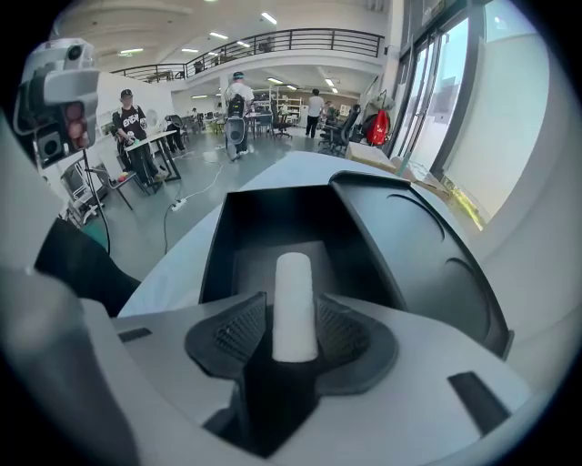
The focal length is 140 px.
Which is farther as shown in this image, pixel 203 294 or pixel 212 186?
pixel 212 186

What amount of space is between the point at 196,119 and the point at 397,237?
6077mm

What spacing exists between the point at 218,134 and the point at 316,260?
18.920 feet

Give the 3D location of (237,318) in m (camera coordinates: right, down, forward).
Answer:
(-0.035, 0.056, 0.076)

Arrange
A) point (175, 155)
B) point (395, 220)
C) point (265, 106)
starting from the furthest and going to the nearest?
point (265, 106)
point (175, 155)
point (395, 220)

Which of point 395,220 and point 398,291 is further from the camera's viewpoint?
point 395,220

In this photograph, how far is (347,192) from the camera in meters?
0.14

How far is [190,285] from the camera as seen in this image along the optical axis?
13.4 centimetres

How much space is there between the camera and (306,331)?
9.5cm

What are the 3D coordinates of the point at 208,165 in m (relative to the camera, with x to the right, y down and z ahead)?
(-1.532, -1.188, 2.163)

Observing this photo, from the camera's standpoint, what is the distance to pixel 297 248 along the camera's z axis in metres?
0.18

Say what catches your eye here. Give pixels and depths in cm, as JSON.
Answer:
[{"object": "open black box", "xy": [237, 227], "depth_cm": 18.4}]

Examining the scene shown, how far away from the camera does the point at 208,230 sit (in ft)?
0.63

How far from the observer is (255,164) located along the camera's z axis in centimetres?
222.1

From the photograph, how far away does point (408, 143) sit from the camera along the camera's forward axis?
4.315ft

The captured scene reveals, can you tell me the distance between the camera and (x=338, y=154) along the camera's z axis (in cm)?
269.2

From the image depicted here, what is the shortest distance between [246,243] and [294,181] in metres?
0.20

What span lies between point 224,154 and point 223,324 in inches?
130.31
